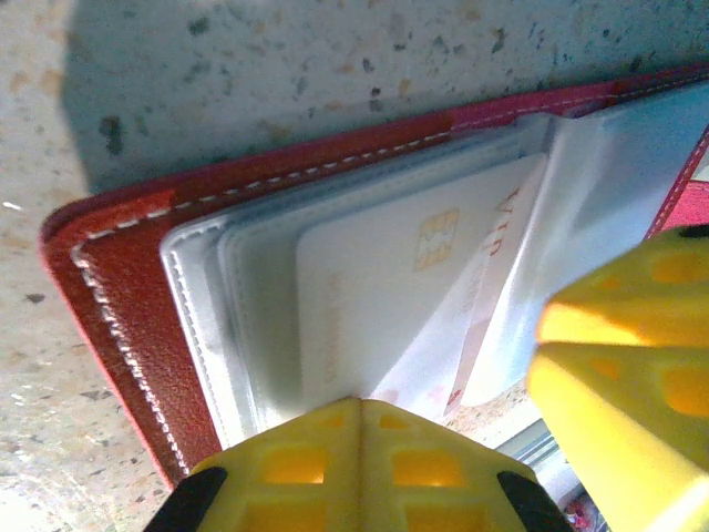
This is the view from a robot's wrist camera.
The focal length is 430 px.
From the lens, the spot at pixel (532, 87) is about 8 centimeters away.
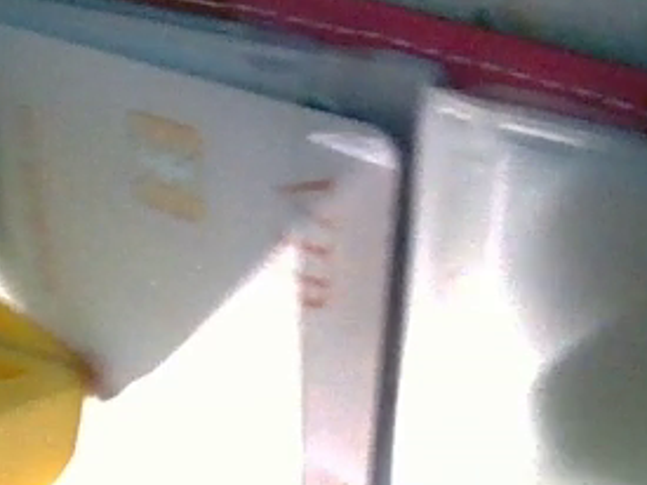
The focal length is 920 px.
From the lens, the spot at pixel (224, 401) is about 11 centimeters away.
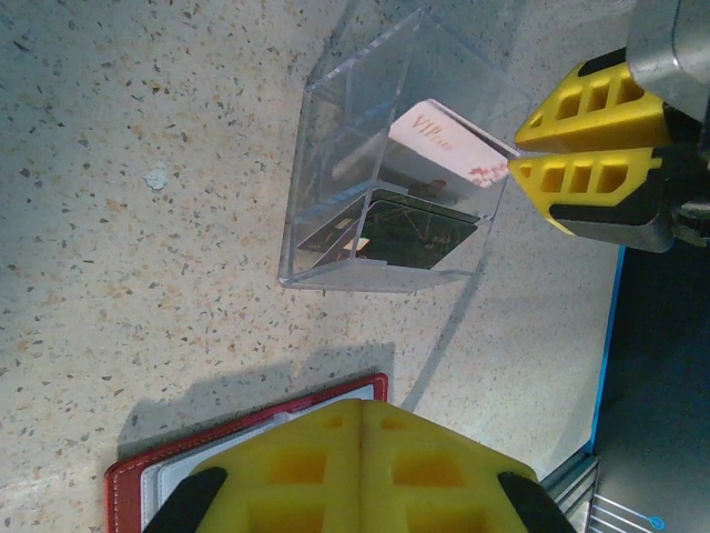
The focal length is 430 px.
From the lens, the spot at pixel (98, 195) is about 15 centimeters away.
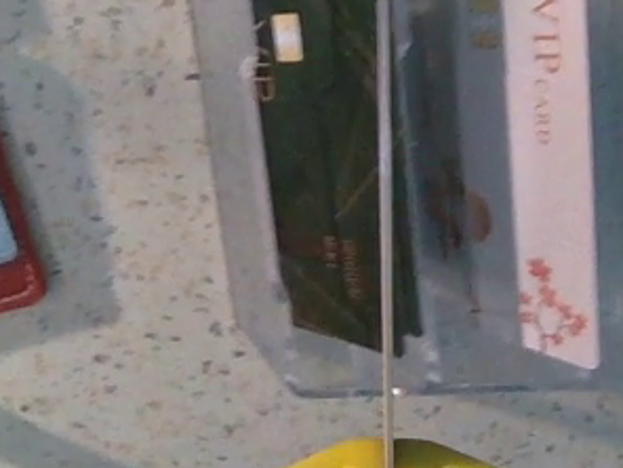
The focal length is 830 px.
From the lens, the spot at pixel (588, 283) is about 17 centimeters away.
